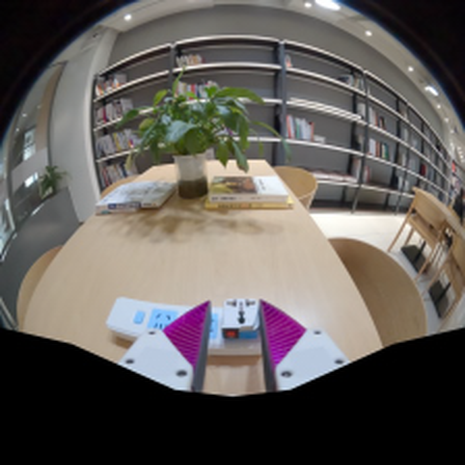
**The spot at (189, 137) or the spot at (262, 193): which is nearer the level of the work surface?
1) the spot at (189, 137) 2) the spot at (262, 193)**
2)

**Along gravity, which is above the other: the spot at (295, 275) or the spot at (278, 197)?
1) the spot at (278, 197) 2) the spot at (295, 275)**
1)

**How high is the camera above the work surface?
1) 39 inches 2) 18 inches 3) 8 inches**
3)

